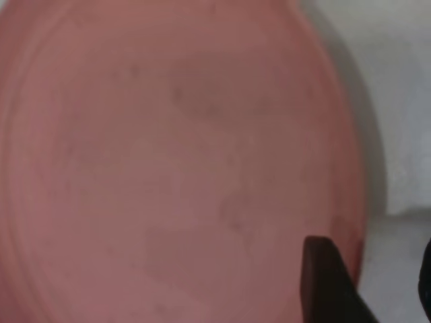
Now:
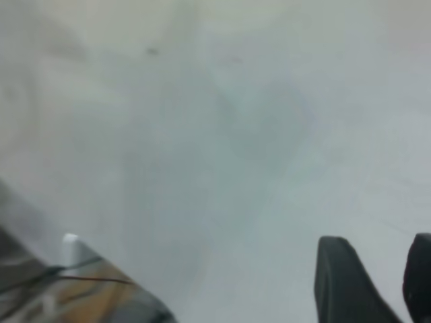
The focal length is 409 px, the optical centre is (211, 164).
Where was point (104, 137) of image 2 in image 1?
out of view
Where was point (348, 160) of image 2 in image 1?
out of view
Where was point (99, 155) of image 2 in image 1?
out of view
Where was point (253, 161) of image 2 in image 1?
out of view
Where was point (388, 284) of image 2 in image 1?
out of view
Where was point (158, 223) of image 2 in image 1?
out of view
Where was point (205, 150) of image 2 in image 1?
out of view
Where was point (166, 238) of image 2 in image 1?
out of view
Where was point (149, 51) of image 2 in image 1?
out of view
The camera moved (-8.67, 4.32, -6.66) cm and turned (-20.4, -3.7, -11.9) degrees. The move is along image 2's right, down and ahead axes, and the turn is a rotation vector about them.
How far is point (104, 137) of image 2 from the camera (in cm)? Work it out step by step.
In image 1: out of view, so can't triangulate
Depth ≈ 39.8 cm
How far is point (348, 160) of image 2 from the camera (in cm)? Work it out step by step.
In image 1: out of view, so can't triangulate
Depth ≈ 26.3 cm
